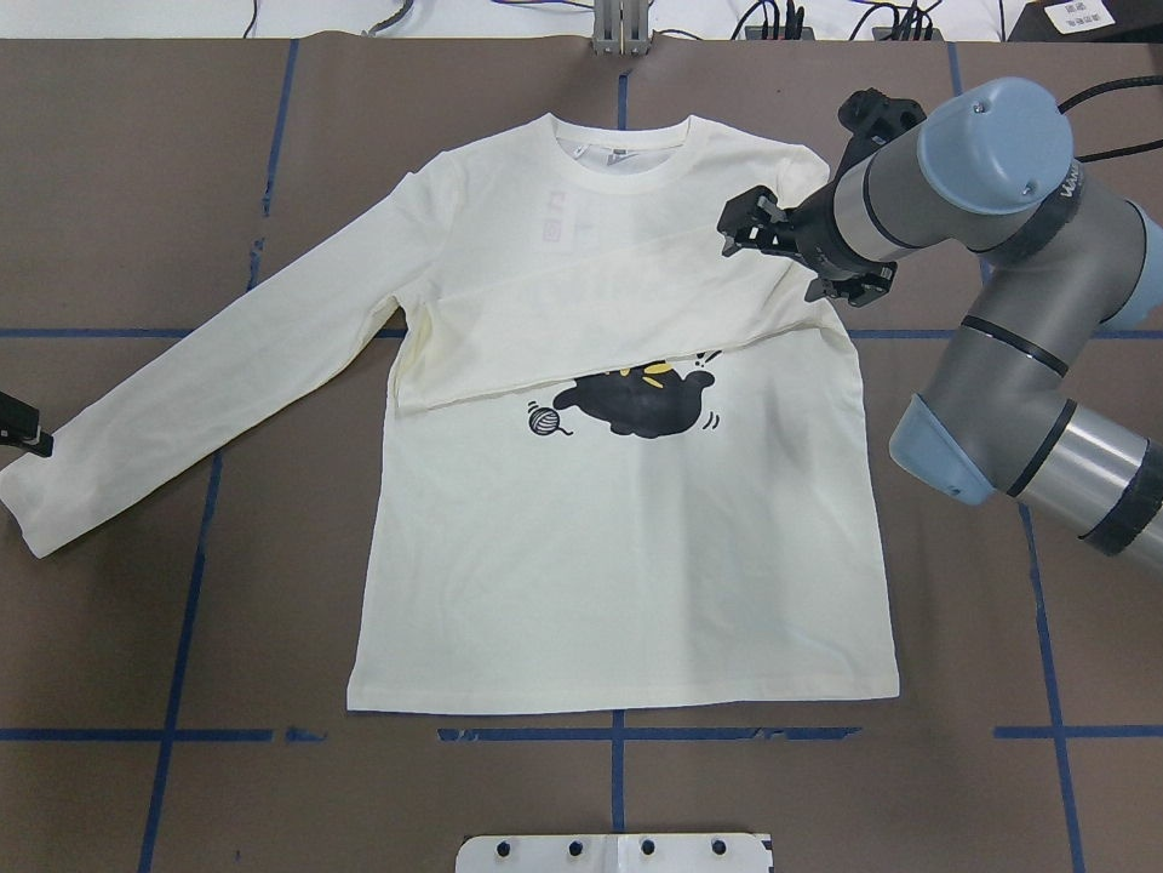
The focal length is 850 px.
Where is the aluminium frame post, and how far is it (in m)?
(622, 29), 0.995 m
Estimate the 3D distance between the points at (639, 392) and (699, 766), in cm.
36.6
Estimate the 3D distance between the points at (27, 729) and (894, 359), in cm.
89.4
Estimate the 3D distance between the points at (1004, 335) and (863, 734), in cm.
39.8
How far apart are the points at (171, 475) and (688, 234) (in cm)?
58.7
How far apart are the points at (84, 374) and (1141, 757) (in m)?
1.09
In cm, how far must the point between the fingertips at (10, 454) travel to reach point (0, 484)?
4.8
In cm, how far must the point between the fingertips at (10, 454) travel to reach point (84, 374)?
11.1
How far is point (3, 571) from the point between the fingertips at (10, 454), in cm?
11.2
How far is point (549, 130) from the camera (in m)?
0.99
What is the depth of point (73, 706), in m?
0.76
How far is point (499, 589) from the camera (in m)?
0.80
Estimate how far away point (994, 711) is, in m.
0.77
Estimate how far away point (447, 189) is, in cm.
95.4
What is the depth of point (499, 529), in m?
0.82
